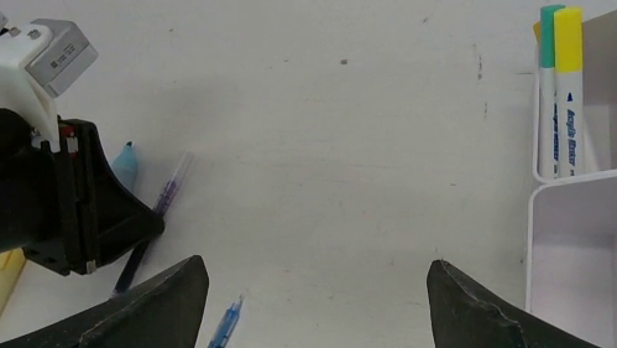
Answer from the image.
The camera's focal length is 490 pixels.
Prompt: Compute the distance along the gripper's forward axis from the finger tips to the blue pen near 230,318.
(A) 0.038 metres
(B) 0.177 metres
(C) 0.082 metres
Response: C

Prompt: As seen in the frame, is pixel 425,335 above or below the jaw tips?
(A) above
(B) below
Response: B

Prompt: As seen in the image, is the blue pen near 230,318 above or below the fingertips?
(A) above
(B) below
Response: B

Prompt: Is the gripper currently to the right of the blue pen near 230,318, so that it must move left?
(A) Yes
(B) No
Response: A

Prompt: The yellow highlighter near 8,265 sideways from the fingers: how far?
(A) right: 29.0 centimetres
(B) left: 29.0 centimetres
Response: B

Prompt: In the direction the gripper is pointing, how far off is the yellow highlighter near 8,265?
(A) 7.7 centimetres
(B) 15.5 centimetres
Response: B

